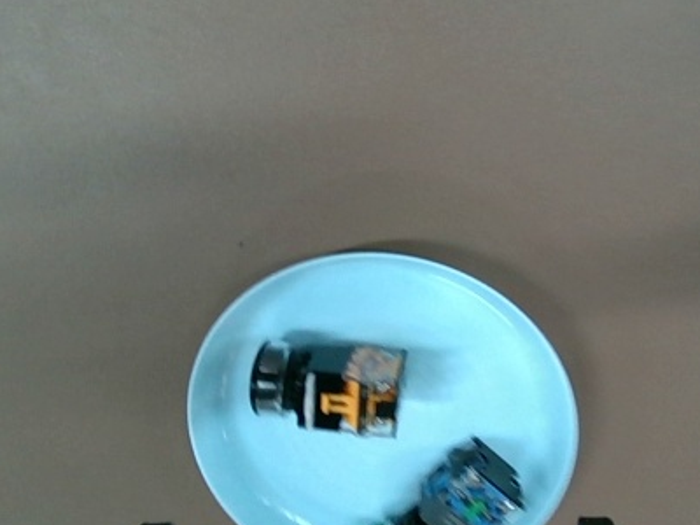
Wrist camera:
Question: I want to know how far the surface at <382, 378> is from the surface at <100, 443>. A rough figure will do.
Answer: 7 inches

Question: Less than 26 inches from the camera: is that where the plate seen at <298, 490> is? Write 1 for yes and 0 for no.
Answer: 1

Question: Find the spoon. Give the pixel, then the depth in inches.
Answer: I can't answer that: there isn't a spoon in the photo.

